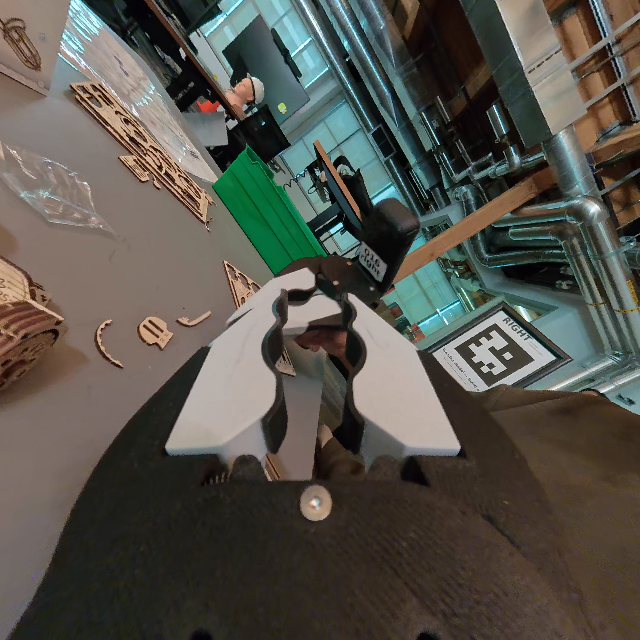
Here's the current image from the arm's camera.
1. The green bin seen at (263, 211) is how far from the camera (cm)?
52.1 cm.
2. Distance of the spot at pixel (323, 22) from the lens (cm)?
494.4 cm.
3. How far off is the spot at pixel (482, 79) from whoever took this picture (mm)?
3018 mm.
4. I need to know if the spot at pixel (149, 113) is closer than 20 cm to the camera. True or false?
False.
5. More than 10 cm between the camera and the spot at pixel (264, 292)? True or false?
True.
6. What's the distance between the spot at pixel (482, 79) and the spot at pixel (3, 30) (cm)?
428.8 cm.
